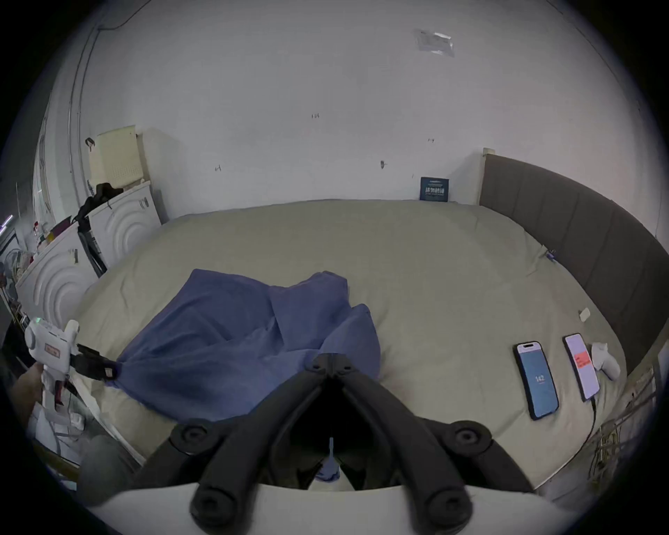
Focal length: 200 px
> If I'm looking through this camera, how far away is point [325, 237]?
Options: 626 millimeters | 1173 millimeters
626 millimeters
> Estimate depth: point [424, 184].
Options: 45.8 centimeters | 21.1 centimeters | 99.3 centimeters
99.3 centimeters
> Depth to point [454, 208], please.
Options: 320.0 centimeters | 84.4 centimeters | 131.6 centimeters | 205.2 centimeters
84.4 centimeters
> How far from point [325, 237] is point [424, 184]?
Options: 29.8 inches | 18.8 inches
29.8 inches
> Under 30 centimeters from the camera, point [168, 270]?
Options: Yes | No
No
